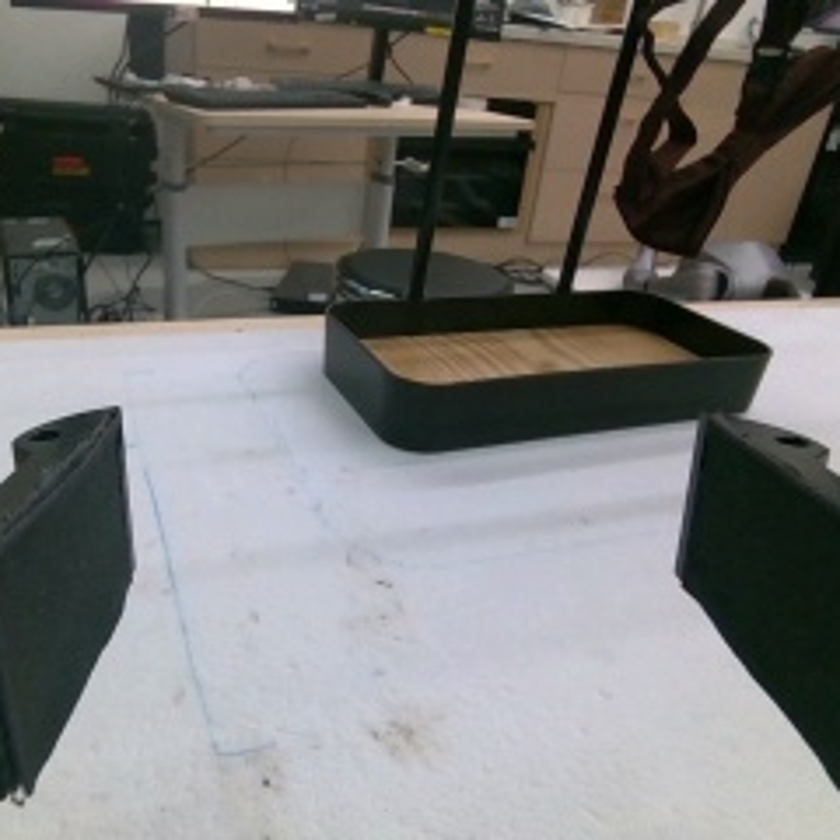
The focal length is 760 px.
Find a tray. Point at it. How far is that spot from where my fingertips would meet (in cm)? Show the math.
Where the fingertips would meet: pixel (397, 470), depth ≈ 11.4 cm
Tray: pixel (544, 400), depth ≈ 31.4 cm
Forward = object depth − fingertip depth = 31.4 − 11.4 = 20.0 cm
Right of the fingertips ≈ 7.8 cm
Down from the fingertips ≈ -1.6 cm
Total distance = √(forward² + right² + down²) = √(20.0² + 7.8² + (-1.6)²) = 21.5 cm
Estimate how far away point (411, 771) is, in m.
0.17
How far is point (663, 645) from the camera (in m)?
0.22
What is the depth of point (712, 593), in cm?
9.7
